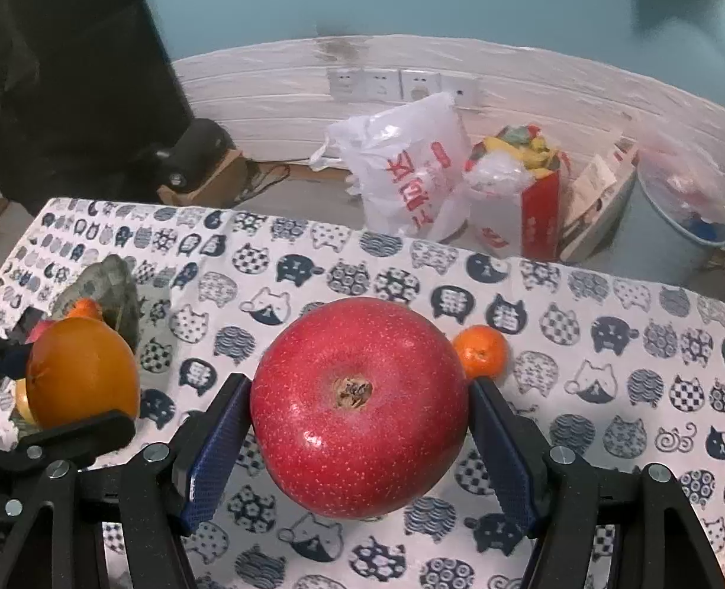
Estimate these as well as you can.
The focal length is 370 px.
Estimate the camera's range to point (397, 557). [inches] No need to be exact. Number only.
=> 9
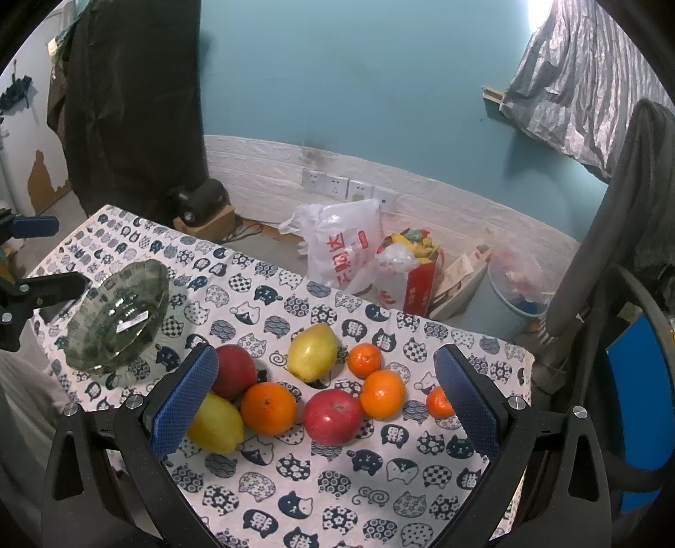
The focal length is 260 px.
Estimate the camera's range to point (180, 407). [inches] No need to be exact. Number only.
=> 3
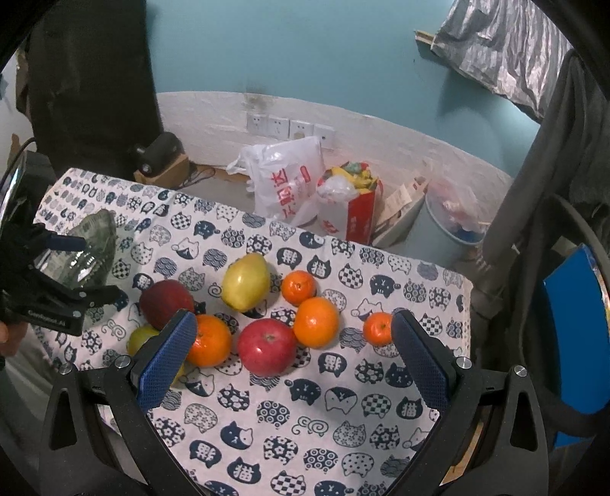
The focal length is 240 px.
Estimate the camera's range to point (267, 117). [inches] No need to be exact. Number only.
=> 30
